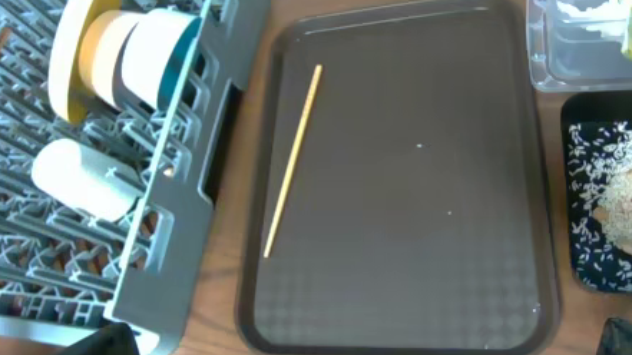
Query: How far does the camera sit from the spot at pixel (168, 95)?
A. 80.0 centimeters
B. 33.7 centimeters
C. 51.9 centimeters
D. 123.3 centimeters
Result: C.
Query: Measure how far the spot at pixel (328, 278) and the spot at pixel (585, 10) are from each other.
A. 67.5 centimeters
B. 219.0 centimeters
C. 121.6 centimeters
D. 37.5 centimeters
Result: D.
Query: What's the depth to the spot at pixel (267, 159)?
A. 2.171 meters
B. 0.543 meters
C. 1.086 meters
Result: B.
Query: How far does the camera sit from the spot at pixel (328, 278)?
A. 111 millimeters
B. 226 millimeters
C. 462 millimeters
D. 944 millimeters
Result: C.
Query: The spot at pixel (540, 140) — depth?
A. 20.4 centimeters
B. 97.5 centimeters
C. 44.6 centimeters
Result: C.
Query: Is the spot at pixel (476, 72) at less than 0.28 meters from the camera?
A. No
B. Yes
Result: A.
